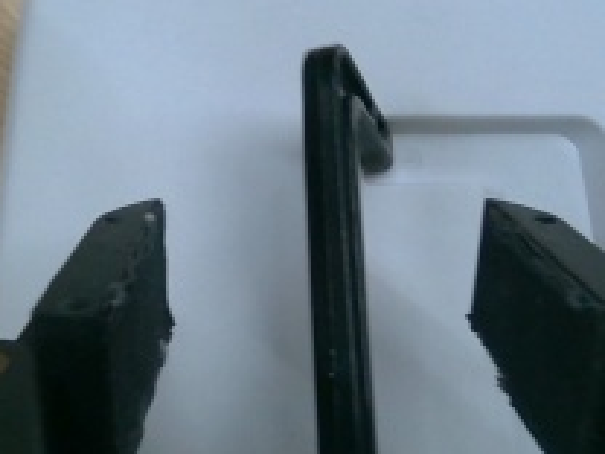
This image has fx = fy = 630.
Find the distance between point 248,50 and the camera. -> around 0.153 m
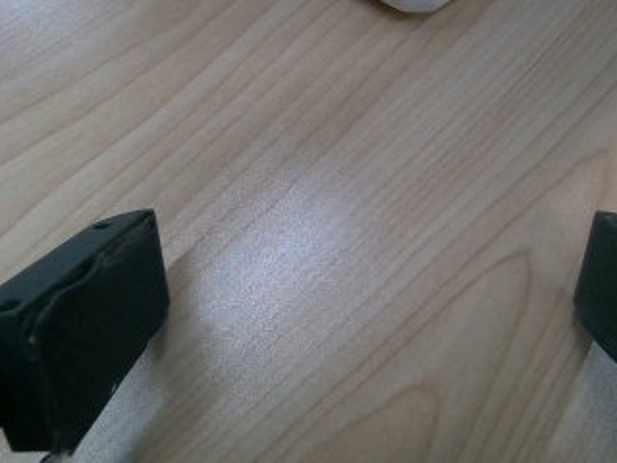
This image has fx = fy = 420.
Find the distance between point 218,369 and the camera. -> around 0.094 m
